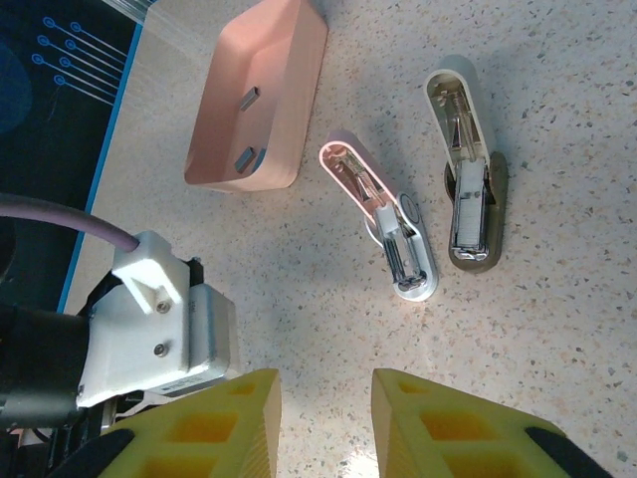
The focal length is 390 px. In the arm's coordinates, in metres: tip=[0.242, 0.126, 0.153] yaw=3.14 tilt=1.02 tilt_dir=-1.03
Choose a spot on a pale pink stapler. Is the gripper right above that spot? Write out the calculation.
Pale pink stapler: at (394, 224)
Spot straight below the gripper: (507, 385)
Error right in the picture ≈ -0.044 m
Error up in the picture ≈ 0.094 m
Picture right, in the arm's axes = (cos(yaw), sin(yaw)) = (cos(3.14), sin(3.14)) = (-1.000, 0.002)
Picture up, in the arm's axes = (-sin(yaw), cos(yaw)) = (-0.002, -1.000)
Move = error right × picture right + error up × picture up = -0.044 × (-1.000, 0.002) + 0.094 × (-0.002, -1.000) = (0.044, -0.094) m
Goal = tip + move = (0.242, 0.126) + (0.044, -0.094) = (0.286, 0.032) m
Length of the move = √(0.044² + (-0.094)²) = 0.104 m
Lined up (within 0.02 m)? 0.104 ≥ 0.02, so no
